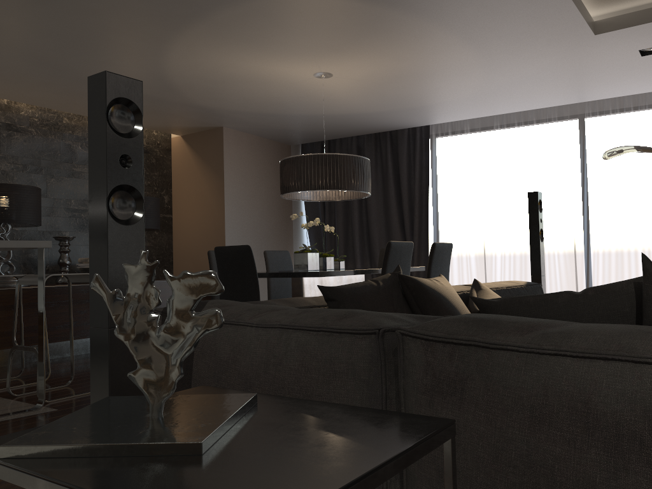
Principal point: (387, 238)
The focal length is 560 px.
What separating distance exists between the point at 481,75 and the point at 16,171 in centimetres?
472

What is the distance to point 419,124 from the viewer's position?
693cm

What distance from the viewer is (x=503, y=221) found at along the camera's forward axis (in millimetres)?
6981

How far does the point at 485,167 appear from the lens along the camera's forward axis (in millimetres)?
7102

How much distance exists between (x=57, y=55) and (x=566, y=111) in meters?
5.25

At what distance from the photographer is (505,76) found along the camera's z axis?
17.0 feet

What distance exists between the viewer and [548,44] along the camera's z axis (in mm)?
4436

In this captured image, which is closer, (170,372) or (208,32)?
(170,372)

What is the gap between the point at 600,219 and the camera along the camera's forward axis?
21.3 feet

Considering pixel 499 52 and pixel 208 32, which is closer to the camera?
pixel 208 32

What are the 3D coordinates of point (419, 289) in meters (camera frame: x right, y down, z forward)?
(0.13, 0.21, 2.30)

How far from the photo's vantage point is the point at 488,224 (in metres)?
7.08

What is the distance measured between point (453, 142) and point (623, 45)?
3.04 m

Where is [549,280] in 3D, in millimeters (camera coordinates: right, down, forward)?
(1937, 498, 6717)

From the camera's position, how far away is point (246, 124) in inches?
263

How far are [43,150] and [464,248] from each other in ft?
16.1

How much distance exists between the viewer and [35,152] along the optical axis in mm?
5830

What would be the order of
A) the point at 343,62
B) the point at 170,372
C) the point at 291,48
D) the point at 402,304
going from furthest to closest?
the point at 343,62
the point at 291,48
the point at 402,304
the point at 170,372

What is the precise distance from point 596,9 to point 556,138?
2536 millimetres

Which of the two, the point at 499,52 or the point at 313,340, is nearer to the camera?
the point at 313,340

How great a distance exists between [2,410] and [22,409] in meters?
0.12

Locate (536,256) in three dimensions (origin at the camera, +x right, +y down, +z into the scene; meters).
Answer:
(1.02, 0.12, 3.84)

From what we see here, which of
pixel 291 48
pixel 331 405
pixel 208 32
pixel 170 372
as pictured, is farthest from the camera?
pixel 291 48
